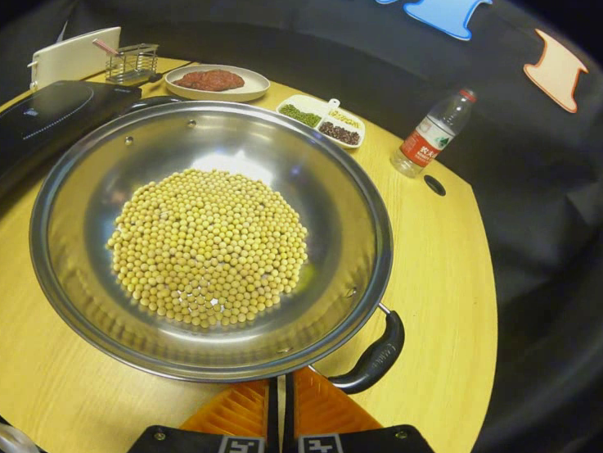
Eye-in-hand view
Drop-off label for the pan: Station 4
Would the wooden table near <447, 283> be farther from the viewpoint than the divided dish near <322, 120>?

nope

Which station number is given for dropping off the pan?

The pan should be dropped off at Station 4.

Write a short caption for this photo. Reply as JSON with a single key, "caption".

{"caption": "A large metal pan of yellow beans on a wooden table, seen from above a gripper"}

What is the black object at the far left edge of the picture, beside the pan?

A flat black cooktop

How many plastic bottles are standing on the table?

There is one plastic bottle on the table.

